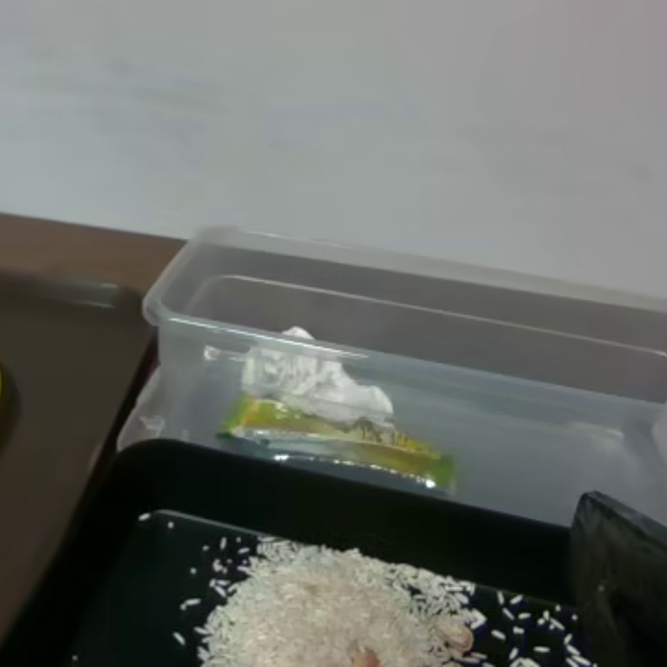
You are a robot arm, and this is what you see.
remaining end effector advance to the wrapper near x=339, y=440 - 8.3 in
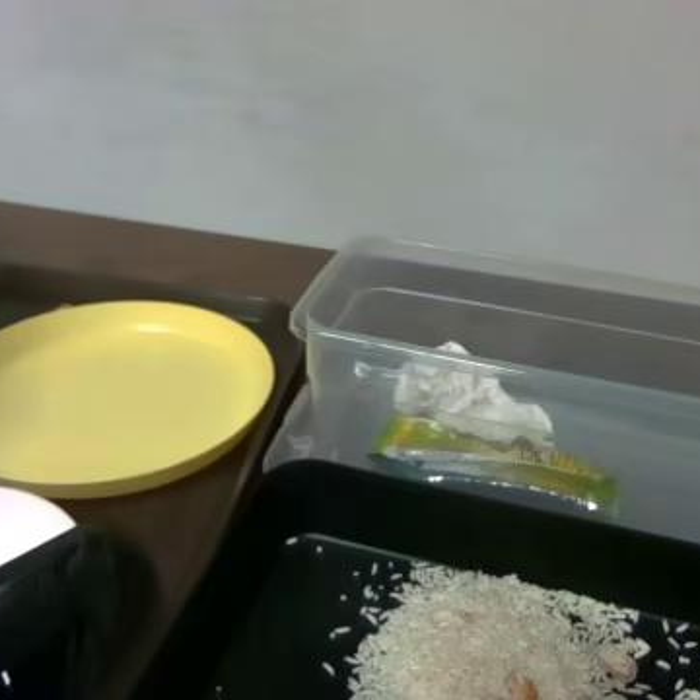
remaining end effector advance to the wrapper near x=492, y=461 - 8.5 in
